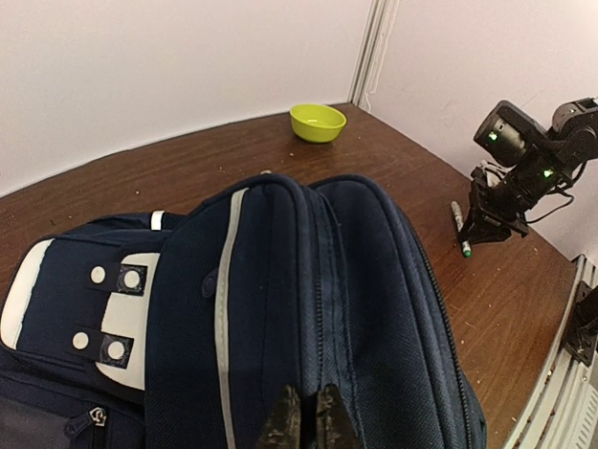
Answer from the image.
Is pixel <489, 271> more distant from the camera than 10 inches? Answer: yes
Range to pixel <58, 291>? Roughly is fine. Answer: 9 inches
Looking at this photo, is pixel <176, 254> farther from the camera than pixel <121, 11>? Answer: no
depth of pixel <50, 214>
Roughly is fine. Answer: 15 inches
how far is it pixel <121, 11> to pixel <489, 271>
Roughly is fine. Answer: 28 inches
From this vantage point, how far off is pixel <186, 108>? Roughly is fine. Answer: 23 inches
